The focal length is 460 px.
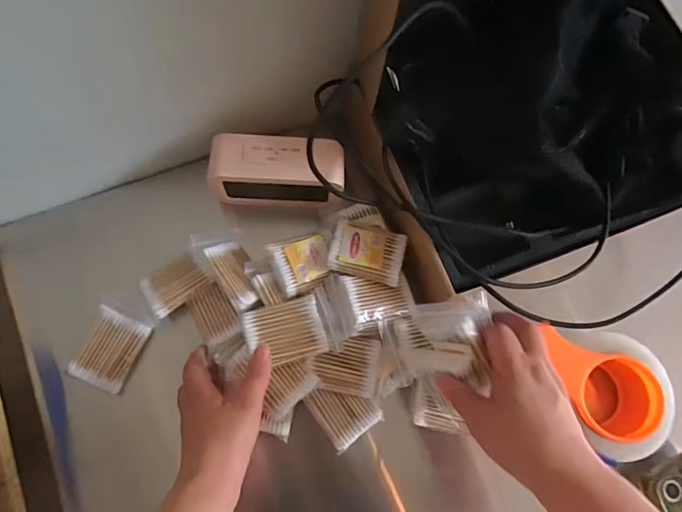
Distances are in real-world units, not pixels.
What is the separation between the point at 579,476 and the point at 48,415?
19.84 inches

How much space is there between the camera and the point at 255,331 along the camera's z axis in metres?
0.423

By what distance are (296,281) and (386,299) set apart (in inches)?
3.59

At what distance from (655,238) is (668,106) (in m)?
0.198

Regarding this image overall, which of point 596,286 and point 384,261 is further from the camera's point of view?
point 596,286

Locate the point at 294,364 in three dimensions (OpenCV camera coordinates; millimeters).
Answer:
(-45, 102, 431)

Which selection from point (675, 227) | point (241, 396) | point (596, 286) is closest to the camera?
point (241, 396)

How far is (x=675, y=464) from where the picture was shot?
451 millimetres

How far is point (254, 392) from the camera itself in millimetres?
365

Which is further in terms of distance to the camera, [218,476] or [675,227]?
[675,227]

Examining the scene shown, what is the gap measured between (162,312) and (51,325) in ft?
0.545

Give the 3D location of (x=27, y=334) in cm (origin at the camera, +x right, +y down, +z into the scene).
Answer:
(-35.3, 8.9, 49.9)

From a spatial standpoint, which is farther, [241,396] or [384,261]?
[384,261]

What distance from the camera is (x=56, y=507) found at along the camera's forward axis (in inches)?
17.24

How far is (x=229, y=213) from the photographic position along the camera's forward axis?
21.07 inches

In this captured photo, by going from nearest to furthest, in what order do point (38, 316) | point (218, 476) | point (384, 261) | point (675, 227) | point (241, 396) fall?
point (218, 476)
point (241, 396)
point (384, 261)
point (38, 316)
point (675, 227)

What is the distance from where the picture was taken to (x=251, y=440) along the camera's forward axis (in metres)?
0.350

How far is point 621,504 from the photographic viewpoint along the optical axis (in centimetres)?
28.6

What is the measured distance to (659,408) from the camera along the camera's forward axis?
0.437 m

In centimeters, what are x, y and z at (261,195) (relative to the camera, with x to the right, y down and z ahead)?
(-8.6, -6.5, 49.1)

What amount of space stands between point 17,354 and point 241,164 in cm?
31.5

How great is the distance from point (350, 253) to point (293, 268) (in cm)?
5.9

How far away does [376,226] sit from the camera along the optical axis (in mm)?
474
